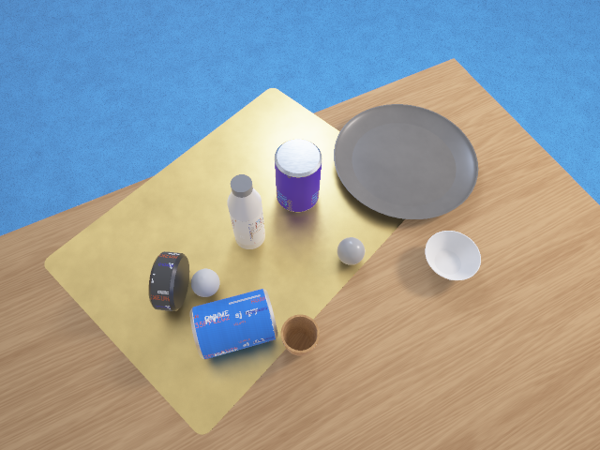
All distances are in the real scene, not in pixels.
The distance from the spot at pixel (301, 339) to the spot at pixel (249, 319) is 97 millimeters.
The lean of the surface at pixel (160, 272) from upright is 84°.
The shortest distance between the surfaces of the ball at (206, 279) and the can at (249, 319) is 22 millimeters.
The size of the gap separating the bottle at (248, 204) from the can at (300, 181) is 51 millimeters.
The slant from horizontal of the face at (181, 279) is 90°.
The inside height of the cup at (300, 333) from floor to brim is 49 millimeters.
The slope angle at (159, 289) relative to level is 38°.
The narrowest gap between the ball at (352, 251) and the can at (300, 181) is 87 millimeters.
